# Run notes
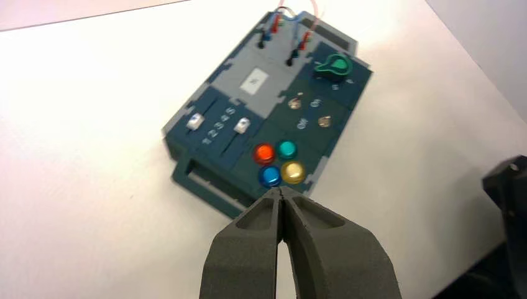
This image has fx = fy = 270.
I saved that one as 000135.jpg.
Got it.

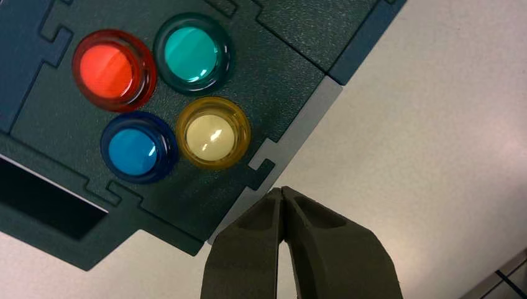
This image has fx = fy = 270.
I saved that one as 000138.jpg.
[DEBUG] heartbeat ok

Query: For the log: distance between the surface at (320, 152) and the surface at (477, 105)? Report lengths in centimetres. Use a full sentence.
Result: From the surface at (320, 152) to the surface at (477, 105) it is 13.3 centimetres.
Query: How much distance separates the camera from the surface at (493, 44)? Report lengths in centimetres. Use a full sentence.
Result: The estimated depth of the surface at (493, 44) from the camera is 20.5 centimetres.
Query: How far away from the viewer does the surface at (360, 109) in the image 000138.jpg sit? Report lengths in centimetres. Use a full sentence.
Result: The distance from the camera to the surface at (360, 109) in the image 000138.jpg is 21.3 centimetres.
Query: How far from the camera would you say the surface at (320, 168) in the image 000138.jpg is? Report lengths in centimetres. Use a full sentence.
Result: The camera is separated from the surface at (320, 168) in the image 000138.jpg by 22.5 centimetres.
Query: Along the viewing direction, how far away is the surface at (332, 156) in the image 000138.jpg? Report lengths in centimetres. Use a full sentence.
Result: The estimated depth of the surface at (332, 156) in the image 000138.jpg from the camera is 22.3 centimetres.
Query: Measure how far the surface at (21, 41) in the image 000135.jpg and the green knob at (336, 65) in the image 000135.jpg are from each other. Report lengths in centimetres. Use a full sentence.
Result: The distance of the surface at (21, 41) in the image 000135.jpg from the green knob at (336, 65) in the image 000135.jpg is about 54.6 centimetres.
